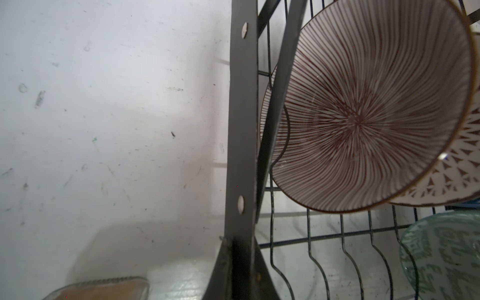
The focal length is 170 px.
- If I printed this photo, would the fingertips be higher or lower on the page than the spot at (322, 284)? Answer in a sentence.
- In the photo, the fingertips appear higher than the spot at (322, 284).
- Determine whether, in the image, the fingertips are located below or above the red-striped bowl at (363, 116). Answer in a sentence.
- The fingertips appear below the red-striped bowl at (363, 116) in the image.
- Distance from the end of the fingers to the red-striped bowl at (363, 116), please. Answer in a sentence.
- Measured at the fingertips, my distance to the red-striped bowl at (363, 116) is 114 mm.
